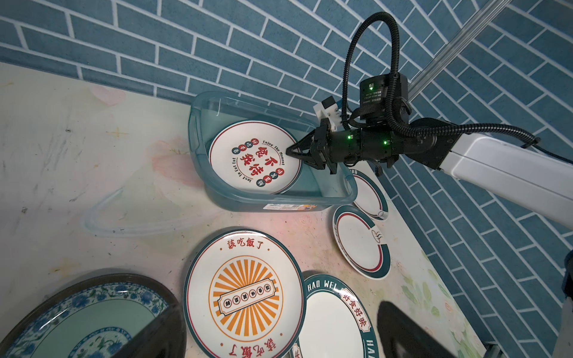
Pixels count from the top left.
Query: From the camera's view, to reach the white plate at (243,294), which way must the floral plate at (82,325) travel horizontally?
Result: right
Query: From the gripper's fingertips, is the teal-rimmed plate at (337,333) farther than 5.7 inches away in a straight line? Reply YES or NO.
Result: YES
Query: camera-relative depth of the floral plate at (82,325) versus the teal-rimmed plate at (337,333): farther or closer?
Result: closer
